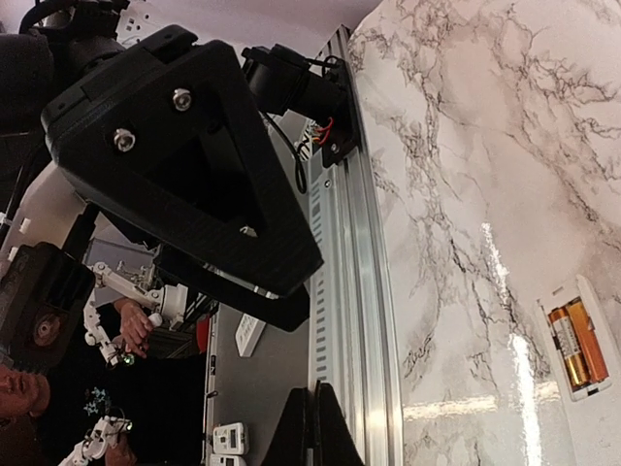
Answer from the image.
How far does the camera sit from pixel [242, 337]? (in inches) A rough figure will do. 20 inches
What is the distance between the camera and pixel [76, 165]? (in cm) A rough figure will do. 7 centimetres
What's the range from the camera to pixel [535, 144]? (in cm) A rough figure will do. 19 centimetres
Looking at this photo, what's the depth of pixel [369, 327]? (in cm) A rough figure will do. 29 centimetres
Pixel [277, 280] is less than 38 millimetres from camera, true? no
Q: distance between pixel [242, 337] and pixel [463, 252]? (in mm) 385 millimetres
